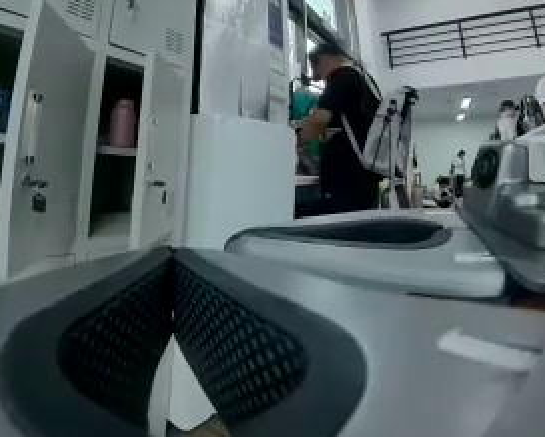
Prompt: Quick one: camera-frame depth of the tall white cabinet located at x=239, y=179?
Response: Somewhere near 0.994 m.

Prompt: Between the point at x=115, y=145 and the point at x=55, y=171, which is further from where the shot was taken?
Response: The point at x=115, y=145 is the farther one.

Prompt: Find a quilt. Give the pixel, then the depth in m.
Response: I can't tell, because I don't see any quilt.

